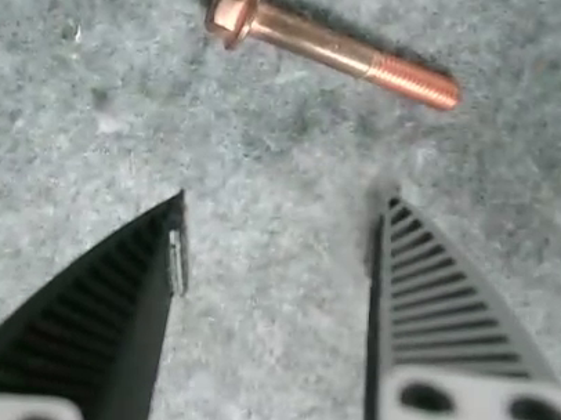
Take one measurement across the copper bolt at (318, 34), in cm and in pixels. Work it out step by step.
True size: about 6.2 cm
Edge pixels: (211, 4), (425, 65)
Size in the image = sqrt((425 - 211)^2 + (65 - 4)^2) = 223 px
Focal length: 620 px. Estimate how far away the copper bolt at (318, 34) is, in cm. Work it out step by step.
Distance = focal length * true size / size in the image = 620 * 6.2 / 223 = 17.2 cm
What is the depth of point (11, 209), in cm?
17.9
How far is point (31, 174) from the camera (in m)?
0.18
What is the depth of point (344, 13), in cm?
16.7
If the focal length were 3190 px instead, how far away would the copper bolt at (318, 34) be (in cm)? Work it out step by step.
Distance = focal length * true size / size in the image = 3190 * 6.2 / 223 = 88.7 cm
